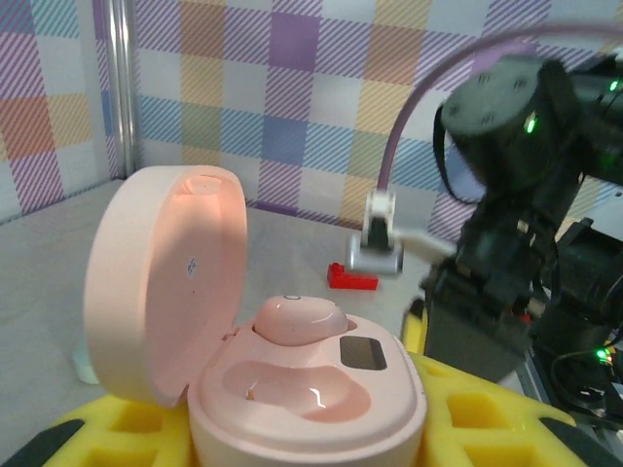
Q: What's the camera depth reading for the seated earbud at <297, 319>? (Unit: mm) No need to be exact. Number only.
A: 79
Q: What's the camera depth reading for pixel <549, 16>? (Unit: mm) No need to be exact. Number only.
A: 579
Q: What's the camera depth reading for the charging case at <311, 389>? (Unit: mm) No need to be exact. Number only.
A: 63
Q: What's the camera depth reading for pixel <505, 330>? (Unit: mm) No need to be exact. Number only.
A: 222
